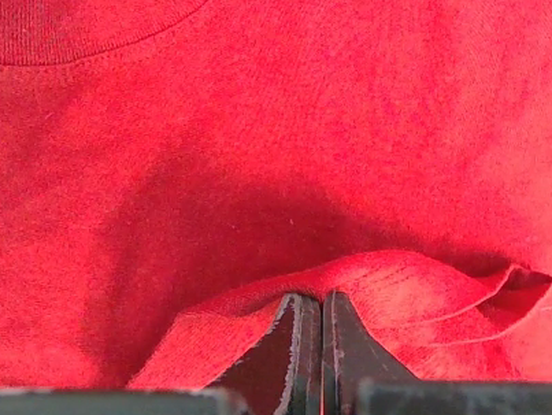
Query: the depth at the red cloth at 425,292? A rough figure will do. Use a full sentence.
Result: The camera's distance to the red cloth at 425,292 comes out to 20cm.
Query: Estimate depth: the surface at 225,237. A rough figure will do. Use a full sentence.
Result: The photo places the surface at 225,237 at a depth of 20cm.
Query: Estimate the distance from the camera to the surface at 284,237. A rough figure will do. Use a full sentence.
Result: From where the picture was taken, the surface at 284,237 is about 20cm away.
Query: Compute the norm of the vector from the red cloth at 425,292 to the surface at 218,59. A rough figure will do. Use a full sentence.
Result: The straight-line distance between the red cloth at 425,292 and the surface at 218,59 is 11cm.
Query: Can you tell how far the surface at 74,265 is from the camera? A rough figure will do. Use a full sentence.
Result: In this image, the depth of the surface at 74,265 is roughly 18cm.
Query: Between the surface at 56,329 and the surface at 312,255, which is nearer the lens? Use a full sentence.
Result: Looking at the surface at 312,255 and the surface at 56,329, what sits nearer the lens is the surface at 56,329.
